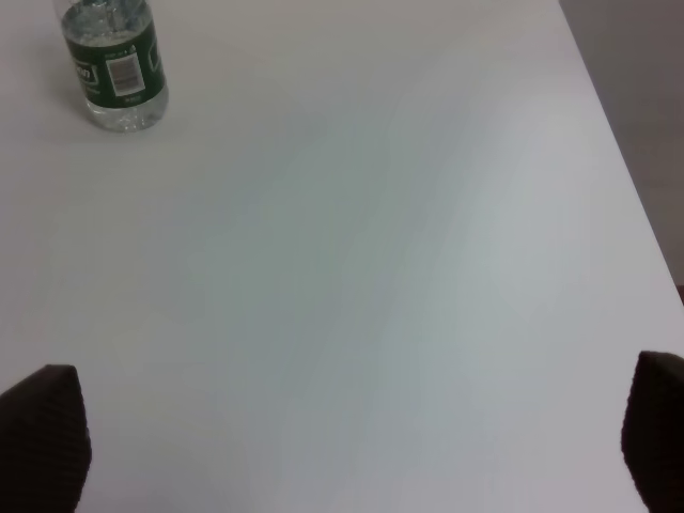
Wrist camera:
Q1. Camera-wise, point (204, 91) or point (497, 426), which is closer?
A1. Point (497, 426)

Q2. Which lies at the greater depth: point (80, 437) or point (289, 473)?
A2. Point (289, 473)

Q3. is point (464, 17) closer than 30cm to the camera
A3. No

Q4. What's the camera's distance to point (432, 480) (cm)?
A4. 33.3cm

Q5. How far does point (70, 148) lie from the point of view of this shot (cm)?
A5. 46.2cm

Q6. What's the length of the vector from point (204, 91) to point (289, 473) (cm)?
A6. 31.0cm

